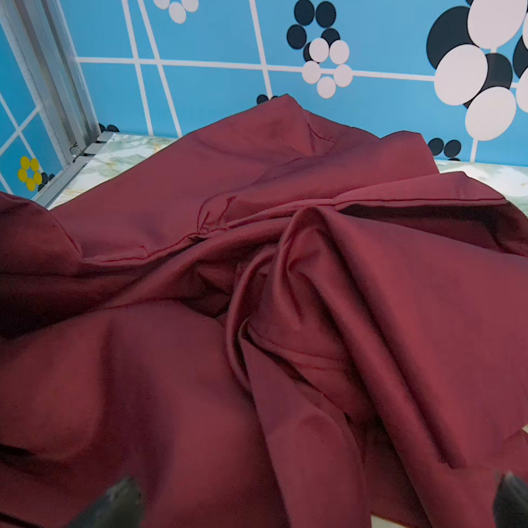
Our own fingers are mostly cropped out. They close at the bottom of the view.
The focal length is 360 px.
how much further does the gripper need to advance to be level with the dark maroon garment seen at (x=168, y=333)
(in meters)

Around 0.071 meters to go.

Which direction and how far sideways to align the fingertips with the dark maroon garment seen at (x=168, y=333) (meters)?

Close to 0.060 meters left.

